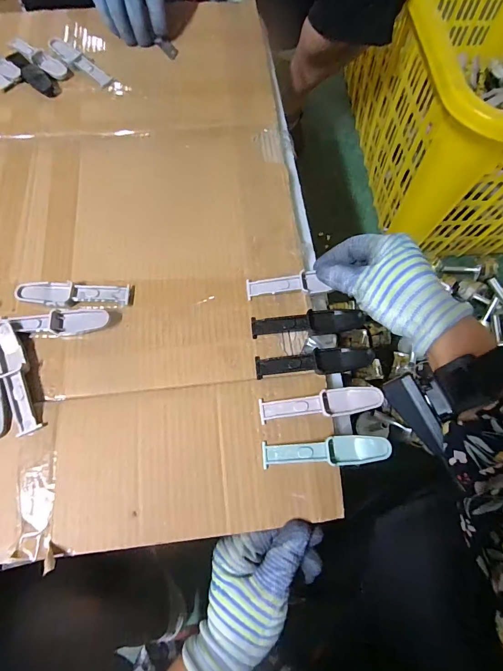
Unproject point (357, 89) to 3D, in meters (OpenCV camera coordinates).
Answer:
(0.279, -0.645, 0.934)

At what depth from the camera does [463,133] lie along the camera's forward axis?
534 mm

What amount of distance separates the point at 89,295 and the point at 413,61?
2.241 ft

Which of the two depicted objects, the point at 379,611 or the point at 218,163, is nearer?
the point at 379,611

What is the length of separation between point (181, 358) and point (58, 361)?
0.366ft

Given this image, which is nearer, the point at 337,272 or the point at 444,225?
the point at 337,272

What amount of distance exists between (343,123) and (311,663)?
113.0 cm

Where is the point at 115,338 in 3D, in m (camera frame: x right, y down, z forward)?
(-0.127, 0.002, 0.333)

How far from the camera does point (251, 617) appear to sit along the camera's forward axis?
0.26m

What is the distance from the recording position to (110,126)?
1.395 ft

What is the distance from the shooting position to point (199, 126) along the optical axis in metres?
0.43

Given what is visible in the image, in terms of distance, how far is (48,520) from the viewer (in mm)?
278

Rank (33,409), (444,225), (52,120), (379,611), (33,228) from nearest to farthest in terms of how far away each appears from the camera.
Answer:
(33,409) < (379,611) < (33,228) < (52,120) < (444,225)

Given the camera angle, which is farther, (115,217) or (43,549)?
(115,217)

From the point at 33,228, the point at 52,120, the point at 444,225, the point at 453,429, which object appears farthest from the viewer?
the point at 444,225

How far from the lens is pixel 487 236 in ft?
2.54

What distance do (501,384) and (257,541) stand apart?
0.699 feet

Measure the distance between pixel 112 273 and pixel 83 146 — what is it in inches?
7.00

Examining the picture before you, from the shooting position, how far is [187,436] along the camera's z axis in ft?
0.98

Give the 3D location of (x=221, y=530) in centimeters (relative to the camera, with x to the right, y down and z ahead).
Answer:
(-2.4, 15.4, 28.0)

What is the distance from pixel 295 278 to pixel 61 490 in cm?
27.0

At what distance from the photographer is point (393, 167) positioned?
29.33 inches

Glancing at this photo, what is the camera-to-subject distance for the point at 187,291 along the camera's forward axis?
34.8 cm
